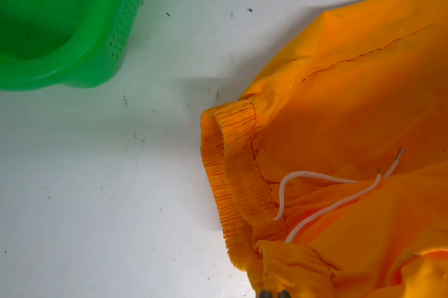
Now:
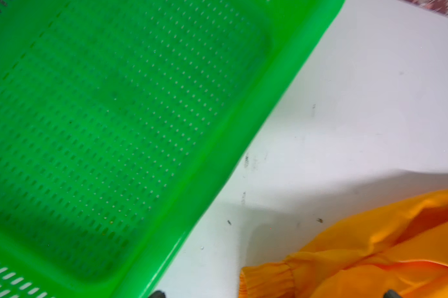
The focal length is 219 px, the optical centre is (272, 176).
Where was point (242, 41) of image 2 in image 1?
out of view
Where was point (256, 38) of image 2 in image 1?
out of view
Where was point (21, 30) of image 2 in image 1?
out of view
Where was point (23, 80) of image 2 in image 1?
out of view
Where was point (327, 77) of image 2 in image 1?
out of view
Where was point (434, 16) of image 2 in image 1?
out of view
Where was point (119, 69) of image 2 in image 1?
out of view
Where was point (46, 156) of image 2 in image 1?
out of view
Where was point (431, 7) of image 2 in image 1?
out of view
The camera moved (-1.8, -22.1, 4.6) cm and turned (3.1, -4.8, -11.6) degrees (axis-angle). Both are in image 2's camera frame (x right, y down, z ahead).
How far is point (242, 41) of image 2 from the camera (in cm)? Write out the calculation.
In image 1: out of view, so can't triangulate
Estimated depth: about 22.6 cm
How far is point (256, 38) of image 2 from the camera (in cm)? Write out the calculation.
In image 1: out of view, so can't triangulate
Estimated depth: about 22.8 cm
